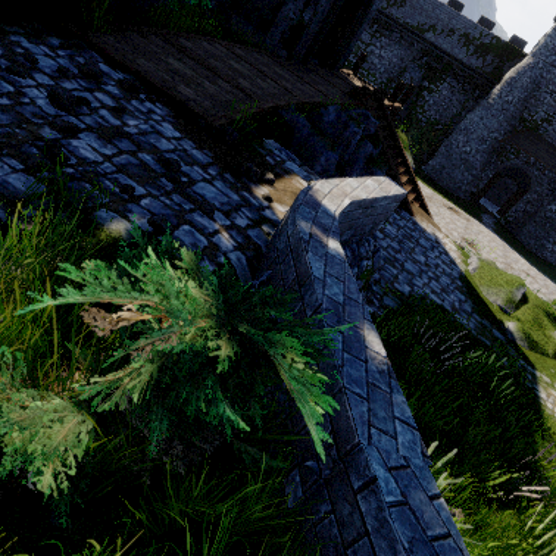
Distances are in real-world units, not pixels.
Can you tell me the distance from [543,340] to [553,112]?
28.4m

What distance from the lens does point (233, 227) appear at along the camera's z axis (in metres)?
5.00

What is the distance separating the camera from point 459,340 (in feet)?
36.9

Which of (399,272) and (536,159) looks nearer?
(399,272)

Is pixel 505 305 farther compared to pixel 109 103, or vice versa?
pixel 505 305

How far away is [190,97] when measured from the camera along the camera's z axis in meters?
7.48

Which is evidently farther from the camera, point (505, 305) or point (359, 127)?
point (505, 305)

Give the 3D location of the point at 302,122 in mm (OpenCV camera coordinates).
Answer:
(508, -3622, 11189)

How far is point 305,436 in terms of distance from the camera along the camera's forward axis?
2.98 metres

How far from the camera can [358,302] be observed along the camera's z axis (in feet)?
12.3

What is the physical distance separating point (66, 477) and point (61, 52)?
6134mm

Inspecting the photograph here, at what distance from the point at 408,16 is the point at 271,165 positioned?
1533 inches

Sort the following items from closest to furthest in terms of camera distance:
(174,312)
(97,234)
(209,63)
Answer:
(174,312), (97,234), (209,63)

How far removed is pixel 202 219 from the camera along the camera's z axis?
15.4ft

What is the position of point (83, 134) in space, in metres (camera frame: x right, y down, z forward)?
(-2.08, -1.52, 4.81)

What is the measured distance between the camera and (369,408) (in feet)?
9.17

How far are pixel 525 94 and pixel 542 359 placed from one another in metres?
29.3

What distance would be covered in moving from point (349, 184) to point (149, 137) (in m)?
2.59

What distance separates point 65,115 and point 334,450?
4.44 m

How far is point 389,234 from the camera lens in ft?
47.4

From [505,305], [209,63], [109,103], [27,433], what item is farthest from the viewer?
[505,305]

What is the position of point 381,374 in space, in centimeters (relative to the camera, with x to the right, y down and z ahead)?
(66, 63, 314)

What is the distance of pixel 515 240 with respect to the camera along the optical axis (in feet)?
122
